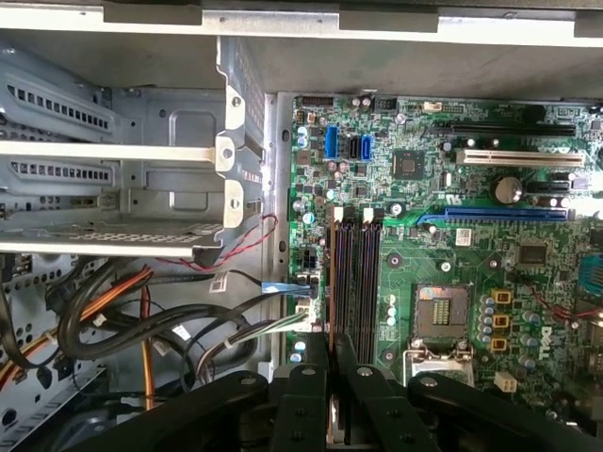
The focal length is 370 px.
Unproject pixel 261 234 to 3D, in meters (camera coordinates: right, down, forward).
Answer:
(-0.032, 0.004, 0.291)

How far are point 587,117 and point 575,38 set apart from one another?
19.3cm

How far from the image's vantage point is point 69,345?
179 millimetres

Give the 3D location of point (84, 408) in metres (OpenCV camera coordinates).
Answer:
(-0.146, 0.119, 0.247)

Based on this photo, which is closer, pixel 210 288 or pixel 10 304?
pixel 10 304

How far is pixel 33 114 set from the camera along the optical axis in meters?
0.193

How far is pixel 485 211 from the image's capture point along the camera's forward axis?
27.4 cm

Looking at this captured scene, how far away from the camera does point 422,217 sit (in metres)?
0.276

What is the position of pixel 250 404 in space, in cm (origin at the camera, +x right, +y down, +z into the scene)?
(-1.4, 4.7, 9.9)

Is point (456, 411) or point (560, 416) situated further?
point (560, 416)

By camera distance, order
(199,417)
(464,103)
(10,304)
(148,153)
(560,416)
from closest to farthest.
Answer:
(199,417), (148,153), (10,304), (464,103), (560,416)

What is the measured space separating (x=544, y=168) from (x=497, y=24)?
19.4 centimetres

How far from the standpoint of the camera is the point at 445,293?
0.925ft

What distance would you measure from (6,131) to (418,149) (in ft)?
0.811

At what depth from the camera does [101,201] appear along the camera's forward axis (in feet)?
0.863

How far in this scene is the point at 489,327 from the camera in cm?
28.3

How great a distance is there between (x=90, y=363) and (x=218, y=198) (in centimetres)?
16.1

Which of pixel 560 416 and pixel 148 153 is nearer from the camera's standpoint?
pixel 148 153

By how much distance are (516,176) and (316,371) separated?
9.41 inches

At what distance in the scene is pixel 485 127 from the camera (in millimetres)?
263

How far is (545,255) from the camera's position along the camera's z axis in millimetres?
281

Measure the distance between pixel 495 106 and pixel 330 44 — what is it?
152mm

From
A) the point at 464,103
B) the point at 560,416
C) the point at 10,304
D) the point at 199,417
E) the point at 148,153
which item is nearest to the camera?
the point at 199,417
